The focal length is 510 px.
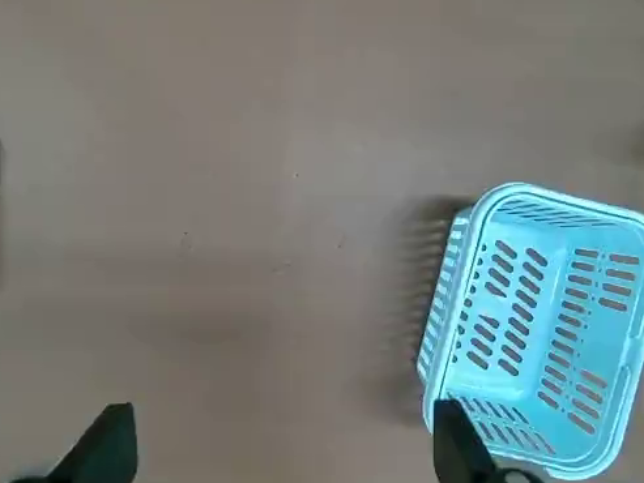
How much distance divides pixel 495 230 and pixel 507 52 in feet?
0.739

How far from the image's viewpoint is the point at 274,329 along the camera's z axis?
0.639 meters

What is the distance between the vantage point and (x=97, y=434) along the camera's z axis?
0.406 feet

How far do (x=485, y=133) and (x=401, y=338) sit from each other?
28.1 cm

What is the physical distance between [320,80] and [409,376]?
391 mm

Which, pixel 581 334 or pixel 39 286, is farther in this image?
pixel 39 286

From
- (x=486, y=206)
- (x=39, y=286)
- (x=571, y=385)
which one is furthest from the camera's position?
(x=39, y=286)

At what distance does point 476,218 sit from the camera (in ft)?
1.618

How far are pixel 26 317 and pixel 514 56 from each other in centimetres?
69.3

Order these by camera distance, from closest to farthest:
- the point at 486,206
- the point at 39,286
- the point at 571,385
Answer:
the point at 486,206 < the point at 571,385 < the point at 39,286

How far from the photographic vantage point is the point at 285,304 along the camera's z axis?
638 millimetres

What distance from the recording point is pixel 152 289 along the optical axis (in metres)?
0.629

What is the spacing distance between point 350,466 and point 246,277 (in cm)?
27.8

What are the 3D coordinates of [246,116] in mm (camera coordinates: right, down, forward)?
(-94, -155, 622)

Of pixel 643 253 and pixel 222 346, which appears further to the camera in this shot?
pixel 222 346

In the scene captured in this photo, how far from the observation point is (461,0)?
626 millimetres

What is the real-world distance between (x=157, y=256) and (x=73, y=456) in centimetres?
53.4

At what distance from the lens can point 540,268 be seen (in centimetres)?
64.5

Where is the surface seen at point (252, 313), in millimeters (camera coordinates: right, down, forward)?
(-87, 91, 637)

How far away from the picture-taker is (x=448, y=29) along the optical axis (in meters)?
0.627

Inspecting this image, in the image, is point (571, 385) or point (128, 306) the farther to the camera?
point (128, 306)

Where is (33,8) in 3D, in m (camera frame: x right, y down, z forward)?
(-0.353, -0.285, 0.601)

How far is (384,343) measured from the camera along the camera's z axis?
0.647 meters
